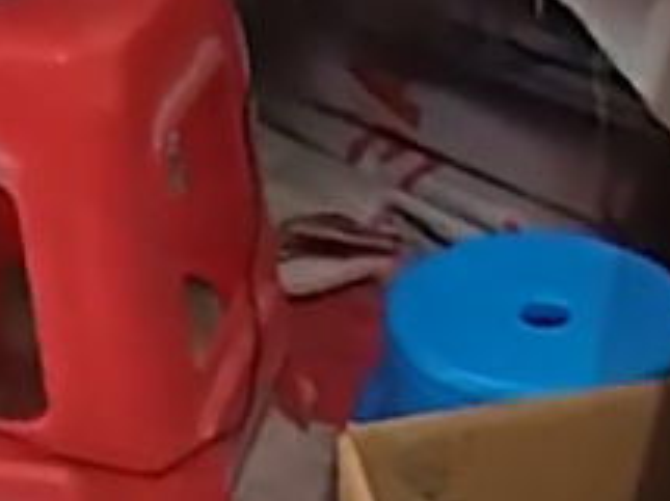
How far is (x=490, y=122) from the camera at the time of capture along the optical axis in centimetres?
172.1

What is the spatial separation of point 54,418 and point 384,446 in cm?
45.4

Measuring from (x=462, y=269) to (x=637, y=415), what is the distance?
1.808 feet

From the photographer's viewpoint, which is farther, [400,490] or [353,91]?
[353,91]

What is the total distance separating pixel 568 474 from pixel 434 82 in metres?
0.98

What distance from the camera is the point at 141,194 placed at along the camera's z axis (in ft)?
3.91

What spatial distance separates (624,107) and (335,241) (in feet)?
1.04

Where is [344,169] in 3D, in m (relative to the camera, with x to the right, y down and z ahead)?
(0.010, -0.083, 1.807)

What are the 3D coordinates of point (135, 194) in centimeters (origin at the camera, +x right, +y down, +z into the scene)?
(-13.1, -3.7, 118.9)

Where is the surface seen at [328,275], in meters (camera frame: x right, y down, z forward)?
(-0.005, 0.024, 1.706)

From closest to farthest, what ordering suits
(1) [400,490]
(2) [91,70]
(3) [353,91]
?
(1) [400,490] < (2) [91,70] < (3) [353,91]

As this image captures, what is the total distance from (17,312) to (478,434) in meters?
0.71

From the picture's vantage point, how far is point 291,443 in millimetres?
1552

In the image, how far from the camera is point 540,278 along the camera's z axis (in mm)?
1339

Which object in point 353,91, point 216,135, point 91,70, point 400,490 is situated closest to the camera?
point 400,490

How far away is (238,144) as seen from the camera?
4.539ft

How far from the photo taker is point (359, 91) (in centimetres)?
179.2

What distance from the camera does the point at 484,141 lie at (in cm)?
173.8

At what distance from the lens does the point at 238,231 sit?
1.44m

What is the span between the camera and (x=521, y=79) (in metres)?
1.84

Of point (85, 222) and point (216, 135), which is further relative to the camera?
point (216, 135)

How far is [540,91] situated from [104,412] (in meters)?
0.71

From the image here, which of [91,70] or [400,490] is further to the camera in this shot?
[91,70]
